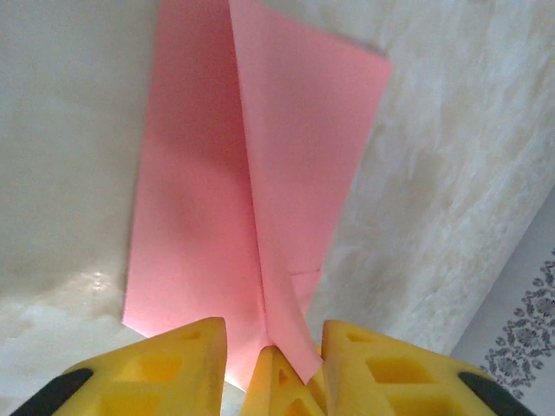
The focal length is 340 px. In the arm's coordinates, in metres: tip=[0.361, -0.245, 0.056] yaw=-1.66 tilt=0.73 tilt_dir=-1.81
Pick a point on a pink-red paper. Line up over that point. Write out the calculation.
Pink-red paper: pixel (263, 101)
Where the gripper would land: (198, 263)
Gap right in the image ≈ 0.029 m
Gap up in the image ≈ 0.052 m
Image right, in the arm's axes = (cos(yaw), sin(yaw)) = (cos(-1.66), sin(-1.66)) = (-0.089, -0.996)
Image up, in the arm's axes = (-sin(yaw), cos(yaw)) = (0.996, -0.089)
Move = gap right · image right + gap up · image up = 0.029 · (-0.089, -0.996) + 0.052 · (0.996, -0.089) = (0.049, -0.034) m
New position = tip + move = (0.361, -0.245) + (0.049, -0.034) = (0.410, -0.279) m
Length of the move = √(0.049² + (-0.034)²) = 0.060 m
Lined up before moving (within 0.02 m)? 0.060 ≥ 0.02, so no
